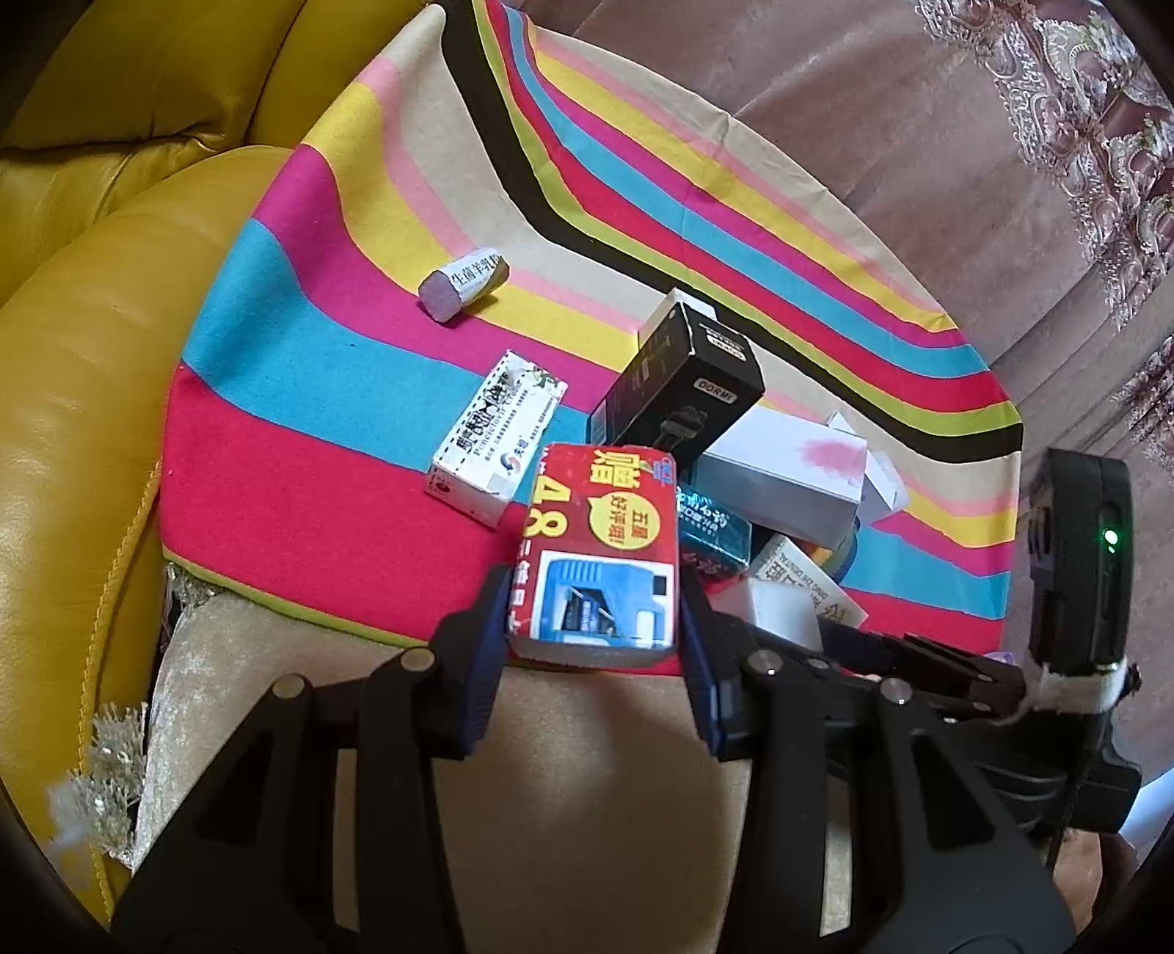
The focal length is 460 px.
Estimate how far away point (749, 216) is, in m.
0.500
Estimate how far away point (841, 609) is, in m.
0.213
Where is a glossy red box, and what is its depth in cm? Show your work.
Location: (599, 557)
Opposite edges: (518, 553), (679, 561)
Size in the image = √((679 − 518)² + (561 − 553)²) = 161 px
Actual size ≈ 4.0 cm
Distance from the camera = focal length × actual size ÷ size in the image = 460 × 4.0 ÷ 161 = 11.4 cm
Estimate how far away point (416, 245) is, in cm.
23.6
